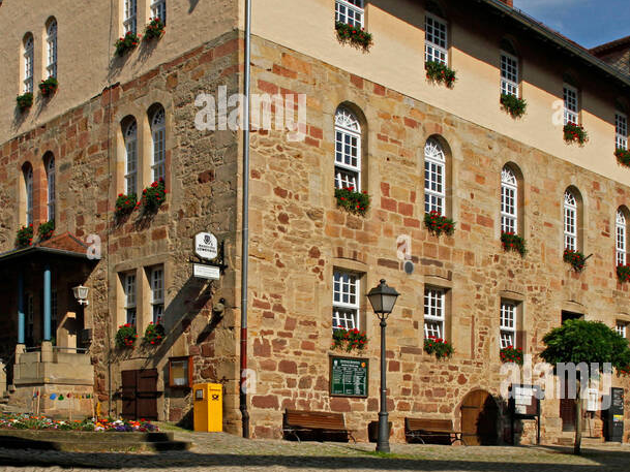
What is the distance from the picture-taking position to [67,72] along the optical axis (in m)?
25.9

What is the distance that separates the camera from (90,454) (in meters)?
15.0

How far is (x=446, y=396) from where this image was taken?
2395cm

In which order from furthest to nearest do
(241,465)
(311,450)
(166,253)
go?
1. (166,253)
2. (311,450)
3. (241,465)

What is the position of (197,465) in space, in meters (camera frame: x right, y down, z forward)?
(-1.54, 2.97, 14.57)

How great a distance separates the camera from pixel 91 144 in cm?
2439

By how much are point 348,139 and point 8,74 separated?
11186mm

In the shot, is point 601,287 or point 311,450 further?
point 601,287

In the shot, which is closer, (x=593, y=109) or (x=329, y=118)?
(x=329, y=118)

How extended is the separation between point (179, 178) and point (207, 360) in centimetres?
364

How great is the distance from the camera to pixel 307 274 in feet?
68.7

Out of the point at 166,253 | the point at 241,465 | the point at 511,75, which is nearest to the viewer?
the point at 241,465

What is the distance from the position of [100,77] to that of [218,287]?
6.89 meters

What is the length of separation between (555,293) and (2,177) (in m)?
14.4

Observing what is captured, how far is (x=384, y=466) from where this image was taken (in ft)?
51.6

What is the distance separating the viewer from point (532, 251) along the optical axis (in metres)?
27.4

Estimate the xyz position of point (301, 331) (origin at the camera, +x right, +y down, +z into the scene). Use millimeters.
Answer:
(-256, 1748, 20698)

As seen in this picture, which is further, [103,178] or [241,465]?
[103,178]

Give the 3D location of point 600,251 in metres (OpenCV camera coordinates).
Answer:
(7.63, 0.39, 30.37)

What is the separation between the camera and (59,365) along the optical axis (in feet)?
72.4

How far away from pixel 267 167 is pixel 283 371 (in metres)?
3.70

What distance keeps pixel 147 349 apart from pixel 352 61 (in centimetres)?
707

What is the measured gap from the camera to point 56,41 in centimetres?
2688
